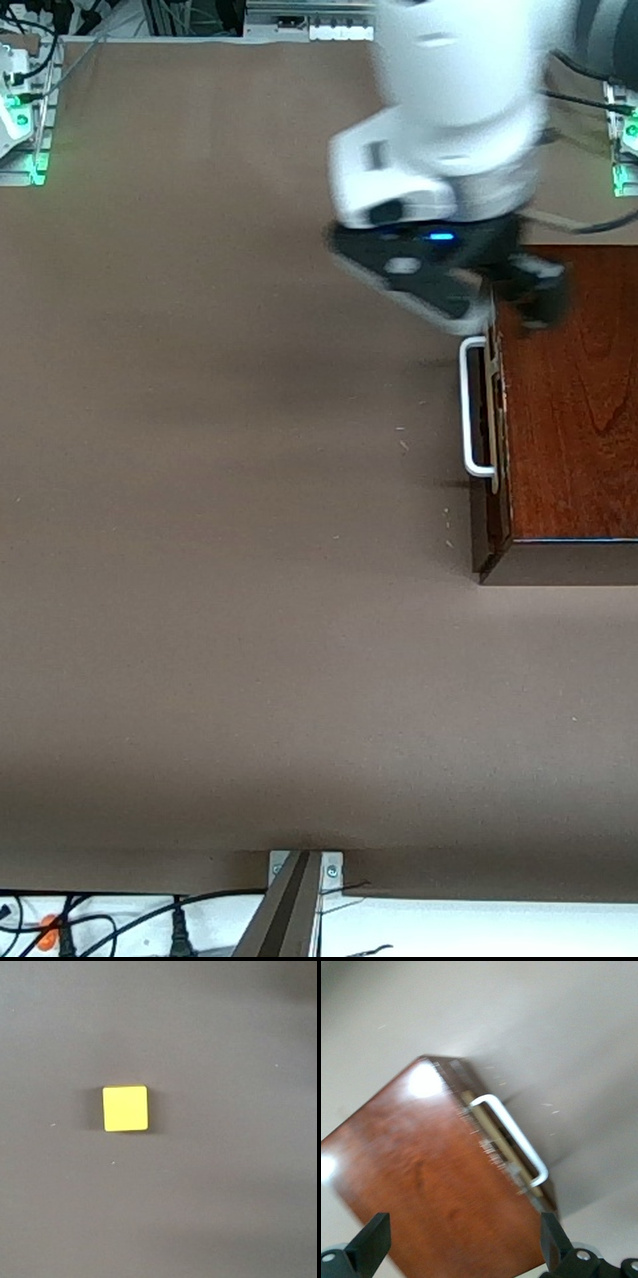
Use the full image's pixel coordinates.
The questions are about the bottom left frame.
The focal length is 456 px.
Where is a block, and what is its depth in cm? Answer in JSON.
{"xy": [124, 1109], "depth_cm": 51.5}
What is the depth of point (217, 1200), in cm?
58.9
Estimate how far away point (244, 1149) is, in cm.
57.5
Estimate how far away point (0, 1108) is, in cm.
57.0
